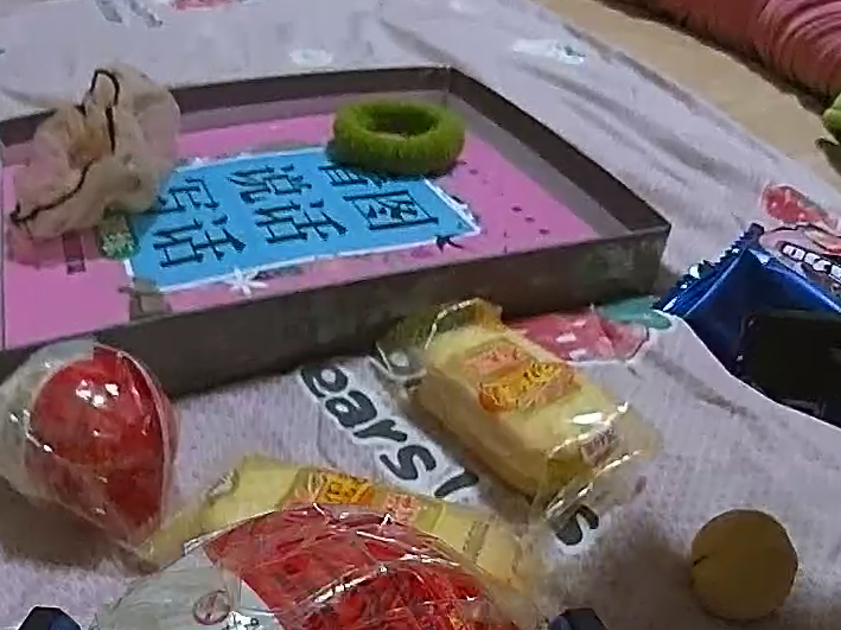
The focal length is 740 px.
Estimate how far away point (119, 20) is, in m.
0.608
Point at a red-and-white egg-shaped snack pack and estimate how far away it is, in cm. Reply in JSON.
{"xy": [83, 431], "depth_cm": 18.9}
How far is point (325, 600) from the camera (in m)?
0.090
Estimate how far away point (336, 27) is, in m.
0.565
